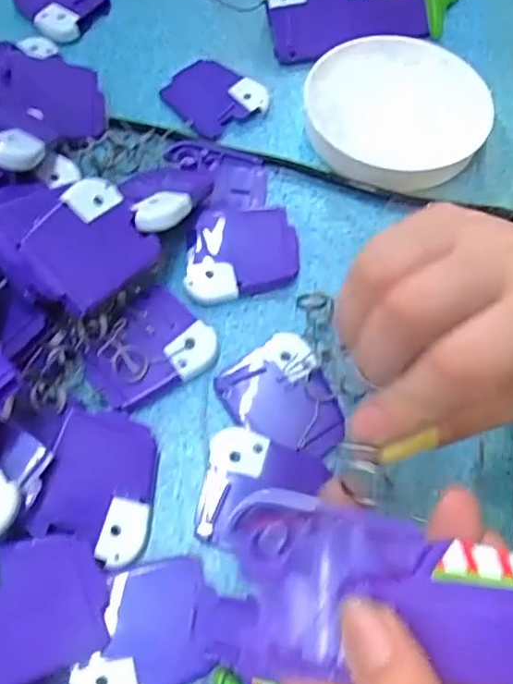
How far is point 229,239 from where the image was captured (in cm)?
31.9

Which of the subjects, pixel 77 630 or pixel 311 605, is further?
pixel 77 630

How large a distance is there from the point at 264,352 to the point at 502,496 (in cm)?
12.9

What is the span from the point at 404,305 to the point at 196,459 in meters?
0.146

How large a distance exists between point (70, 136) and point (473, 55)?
0.894ft

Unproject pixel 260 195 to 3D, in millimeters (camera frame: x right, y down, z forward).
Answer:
(2, -86, 342)

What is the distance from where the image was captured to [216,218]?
1.055 ft

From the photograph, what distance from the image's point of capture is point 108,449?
0.268m

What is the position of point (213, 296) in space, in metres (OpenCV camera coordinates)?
(-0.023, -0.024, 0.310)

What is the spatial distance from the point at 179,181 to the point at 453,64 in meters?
0.187

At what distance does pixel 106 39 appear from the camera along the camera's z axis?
392 mm

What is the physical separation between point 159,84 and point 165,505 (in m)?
0.268

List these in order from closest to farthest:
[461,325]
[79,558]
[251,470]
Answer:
[461,325]
[79,558]
[251,470]

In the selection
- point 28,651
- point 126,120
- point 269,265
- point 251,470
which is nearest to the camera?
point 28,651

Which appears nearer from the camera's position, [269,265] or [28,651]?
[28,651]

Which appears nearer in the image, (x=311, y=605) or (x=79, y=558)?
(x=311, y=605)

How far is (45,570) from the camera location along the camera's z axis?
23.4cm

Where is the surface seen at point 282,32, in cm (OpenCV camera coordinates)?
(1.7, -20.1, 37.7)

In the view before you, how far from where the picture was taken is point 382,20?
39.1 cm

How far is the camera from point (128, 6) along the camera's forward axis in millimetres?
410

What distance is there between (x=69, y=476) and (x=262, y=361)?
10.7cm

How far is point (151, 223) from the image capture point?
0.949 feet

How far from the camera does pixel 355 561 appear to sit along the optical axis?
0.609 feet
